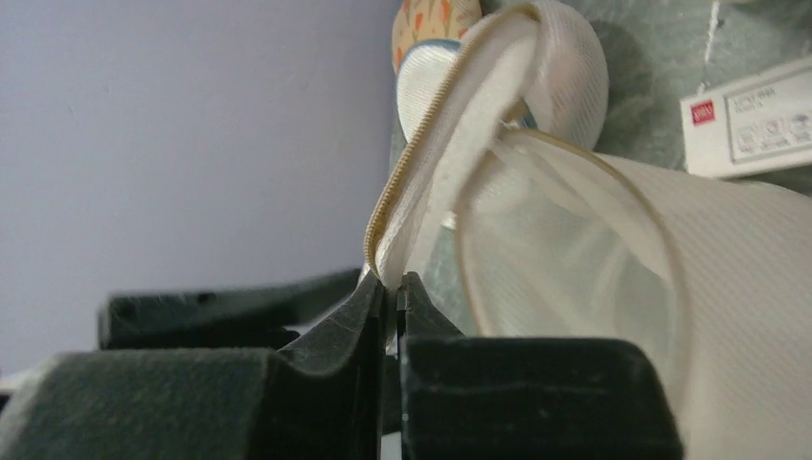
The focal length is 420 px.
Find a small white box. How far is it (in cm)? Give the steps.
Pixel: (748, 120)
Edge pixels: (743, 79), (759, 171)
Size in pixels = sqrt((759 - 743)**2 + (171 - 79)**2) = 93 px
Physical size ~ 5.4 cm
Depth = focal length * physical size / size in pixels = 420 * 5.4 / 93 = 24.4 cm
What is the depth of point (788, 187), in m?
0.243
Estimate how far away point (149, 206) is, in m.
0.599
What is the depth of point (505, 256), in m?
0.218
